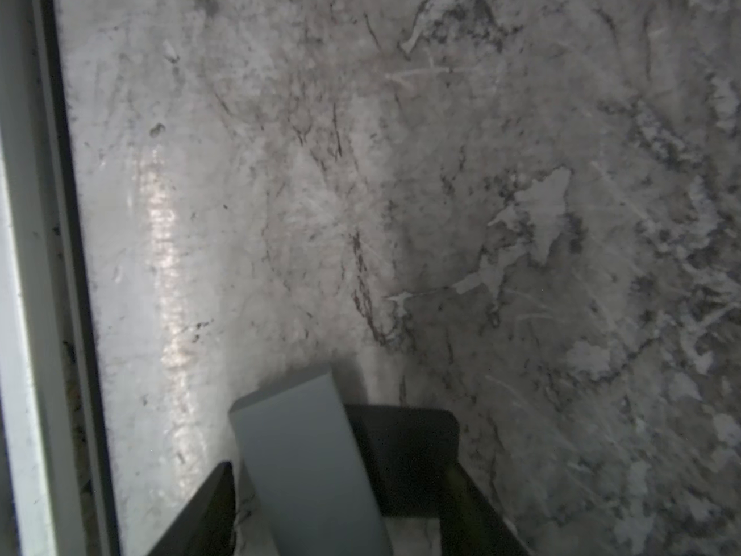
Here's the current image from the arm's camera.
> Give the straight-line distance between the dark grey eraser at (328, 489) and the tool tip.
Approximately 0.6 cm.
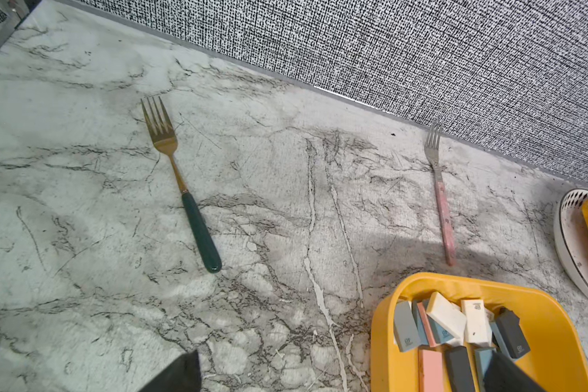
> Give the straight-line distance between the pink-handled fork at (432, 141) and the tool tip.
Approximately 42.0 cm.
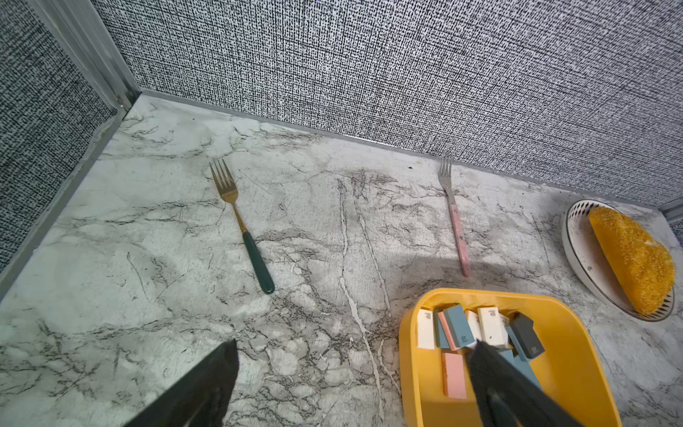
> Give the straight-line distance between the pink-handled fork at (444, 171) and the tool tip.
Approximately 41.0 cm.
